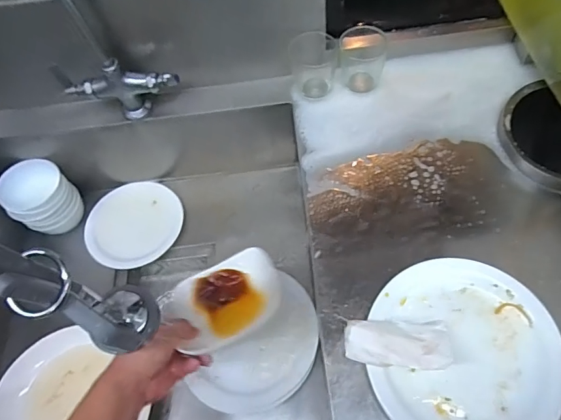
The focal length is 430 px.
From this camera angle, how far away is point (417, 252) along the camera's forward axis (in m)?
0.605

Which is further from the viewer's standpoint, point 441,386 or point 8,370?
point 8,370

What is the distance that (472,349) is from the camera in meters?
0.516

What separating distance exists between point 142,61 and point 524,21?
0.624m

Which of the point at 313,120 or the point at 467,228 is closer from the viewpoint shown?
the point at 467,228

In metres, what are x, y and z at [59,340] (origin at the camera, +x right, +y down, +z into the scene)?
(-0.367, 0.217, 0.743)

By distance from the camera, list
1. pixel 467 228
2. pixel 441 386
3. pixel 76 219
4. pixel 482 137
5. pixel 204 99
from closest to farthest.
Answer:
pixel 441 386, pixel 467 228, pixel 482 137, pixel 204 99, pixel 76 219

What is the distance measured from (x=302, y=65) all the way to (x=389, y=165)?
22.2cm

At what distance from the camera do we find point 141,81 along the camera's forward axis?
694 mm

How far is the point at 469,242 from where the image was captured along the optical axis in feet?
1.946

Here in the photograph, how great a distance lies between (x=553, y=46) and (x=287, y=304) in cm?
59.2

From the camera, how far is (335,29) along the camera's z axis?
68.6 centimetres

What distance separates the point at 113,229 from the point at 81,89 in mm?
284

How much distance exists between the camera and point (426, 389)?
0.502m

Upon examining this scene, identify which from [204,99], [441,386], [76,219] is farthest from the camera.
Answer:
[76,219]

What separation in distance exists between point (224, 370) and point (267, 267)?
20.4cm

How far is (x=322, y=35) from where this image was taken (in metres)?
0.690

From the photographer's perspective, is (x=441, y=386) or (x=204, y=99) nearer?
(x=441, y=386)

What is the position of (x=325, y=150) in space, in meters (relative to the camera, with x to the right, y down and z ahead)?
(0.074, -0.098, 0.693)

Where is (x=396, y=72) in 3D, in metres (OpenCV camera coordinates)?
(0.201, -0.239, 0.724)

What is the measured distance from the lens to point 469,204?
61.4cm

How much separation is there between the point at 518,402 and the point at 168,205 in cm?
68.7

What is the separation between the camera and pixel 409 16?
2.380 ft
